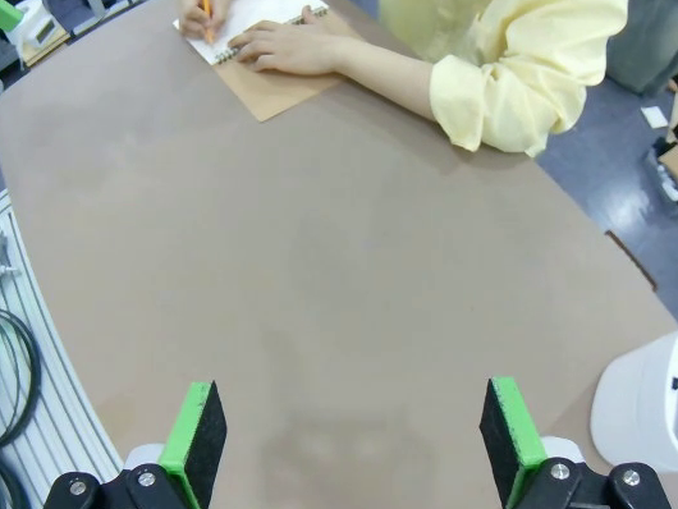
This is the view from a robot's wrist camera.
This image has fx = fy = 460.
Between the spot at (30, 152) and the spot at (237, 354), the one closer to the camera is the spot at (237, 354).
Relative to the camera, the spot at (270, 104) sits at a depth of 58 cm.
The spot at (129, 86) lies at roughly 60 cm from the camera.
The spot at (424, 235) appears at a camera distance of 51 cm.
The distance from the spot at (30, 152) to the spot at (129, 86) is 18 cm.
The spot at (517, 175) is at a depth of 55 cm.
In camera coordinates, the spot at (676, 219) has a depth of 156 cm.
